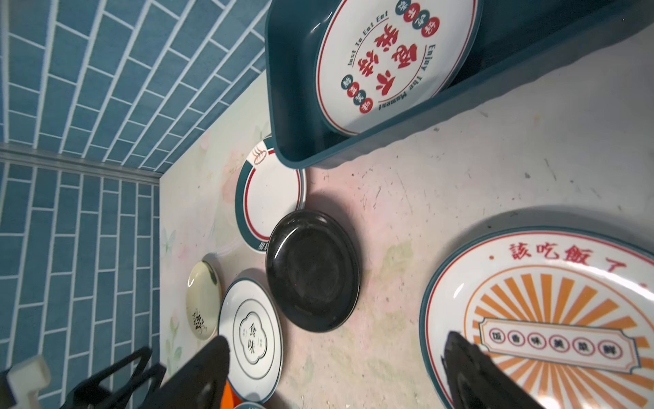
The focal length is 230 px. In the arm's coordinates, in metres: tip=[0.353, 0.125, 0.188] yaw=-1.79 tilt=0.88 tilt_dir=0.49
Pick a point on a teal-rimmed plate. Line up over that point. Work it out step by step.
Teal-rimmed plate: at (546, 294)
Going straight down, the gripper lands at: (434, 292)
Gap right in the image ≈ 0.080 m
Gap up in the image ≈ 0.004 m
Image right, in the arm's axes = (cos(yaw), sin(yaw)) = (cos(-1.79), sin(-1.79)) = (-0.217, -0.976)
Image up, in the arm's axes = (-sin(yaw), cos(yaw)) = (0.976, -0.217)
Move = gap right × image right + gap up × image up = 0.080 × (-0.217, -0.976) + 0.004 × (0.976, -0.217) = (-0.013, -0.079) m
New position = tip + move = (0.353, 0.125) + (-0.013, -0.079) = (0.340, 0.046) m
Distance to move = √((-0.013)² + (-0.079)²) = 0.080 m
Lined up before the move (within 0.02 m)? 0.080 ≥ 0.02, so no
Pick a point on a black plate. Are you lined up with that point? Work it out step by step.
Black plate: at (312, 263)
Going straight down, the gripper lands at: (434, 292)
Gap right in the image ≈ -0.162 m
Gap up in the image ≈ 0.021 m
Image right, in the arm's axes = (cos(yaw), sin(yaw)) = (cos(-1.79), sin(-1.79)) = (-0.217, -0.976)
Image up, in the arm's axes = (-sin(yaw), cos(yaw)) = (0.976, -0.217)
Move = gap right × image right + gap up × image up = -0.162 × (-0.217, -0.976) + 0.021 × (0.976, -0.217) = (0.056, 0.154) m
New position = tip + move = (0.353, 0.125) + (0.056, 0.154) = (0.409, 0.279) m
Distance to move = √(0.056² + 0.154²) = 0.164 m
Lined up (within 0.02 m)? 0.164 ≥ 0.02, so no
